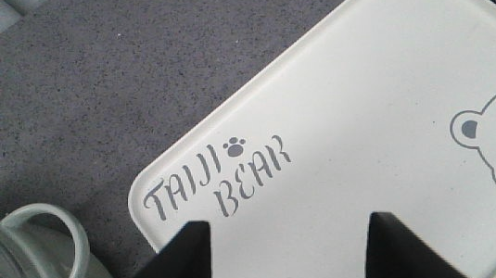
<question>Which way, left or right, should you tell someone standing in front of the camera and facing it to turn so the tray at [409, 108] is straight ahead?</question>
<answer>left</answer>
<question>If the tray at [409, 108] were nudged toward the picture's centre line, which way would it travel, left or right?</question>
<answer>left</answer>
